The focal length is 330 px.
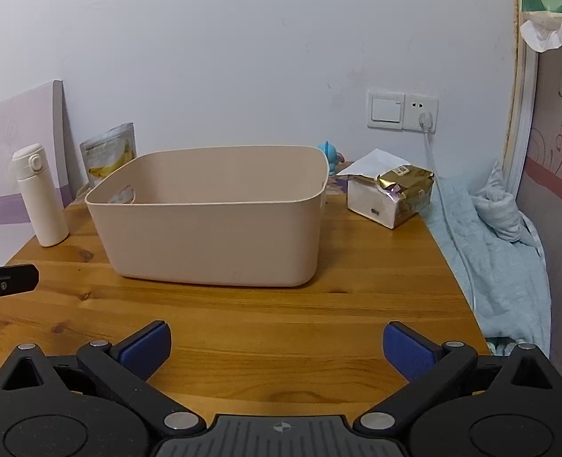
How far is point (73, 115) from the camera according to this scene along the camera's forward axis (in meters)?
0.737

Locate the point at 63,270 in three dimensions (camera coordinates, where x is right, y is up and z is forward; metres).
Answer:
(-0.336, -0.060, 0.429)

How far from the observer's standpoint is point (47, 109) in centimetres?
66.9

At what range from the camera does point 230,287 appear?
0.395 meters

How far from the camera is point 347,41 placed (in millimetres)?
647

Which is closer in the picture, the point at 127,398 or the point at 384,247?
the point at 127,398

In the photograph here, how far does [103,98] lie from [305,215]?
70.1cm

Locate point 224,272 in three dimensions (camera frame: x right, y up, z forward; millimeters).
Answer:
(-63, -49, 365)

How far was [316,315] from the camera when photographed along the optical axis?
1.148 feet

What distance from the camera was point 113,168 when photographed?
0.586 metres

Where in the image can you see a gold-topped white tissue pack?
[393, 194]

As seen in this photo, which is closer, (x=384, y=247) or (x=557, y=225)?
(x=384, y=247)

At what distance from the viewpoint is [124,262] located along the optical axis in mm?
367

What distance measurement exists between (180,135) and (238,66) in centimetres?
22.3

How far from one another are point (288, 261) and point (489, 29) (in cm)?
76.6

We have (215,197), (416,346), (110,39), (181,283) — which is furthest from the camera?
(110,39)

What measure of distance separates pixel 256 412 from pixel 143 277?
0.733 ft

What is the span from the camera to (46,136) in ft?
2.260
